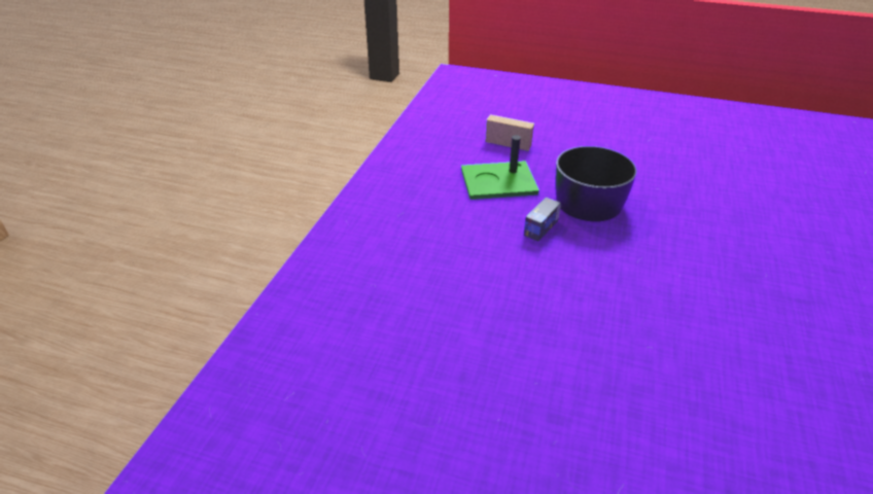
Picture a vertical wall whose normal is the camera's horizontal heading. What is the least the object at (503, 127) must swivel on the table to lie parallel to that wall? roughly 23 degrees
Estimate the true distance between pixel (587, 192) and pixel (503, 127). roughly 23.8 centimetres
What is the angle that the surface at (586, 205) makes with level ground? roughly 83 degrees
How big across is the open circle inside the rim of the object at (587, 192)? roughly 10.8 centimetres
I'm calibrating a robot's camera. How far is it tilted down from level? roughly 39 degrees
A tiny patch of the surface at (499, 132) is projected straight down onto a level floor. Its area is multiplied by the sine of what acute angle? roughly 0 degrees
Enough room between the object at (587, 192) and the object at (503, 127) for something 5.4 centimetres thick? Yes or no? yes
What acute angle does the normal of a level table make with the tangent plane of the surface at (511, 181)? roughly 90 degrees
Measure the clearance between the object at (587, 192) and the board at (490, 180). roughly 2.4 centimetres
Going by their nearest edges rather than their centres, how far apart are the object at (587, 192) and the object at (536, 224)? roughly 1.8 centimetres
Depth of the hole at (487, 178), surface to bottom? roughly 0.3 centimetres
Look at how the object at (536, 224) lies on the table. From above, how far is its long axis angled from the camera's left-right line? roughly 54 degrees
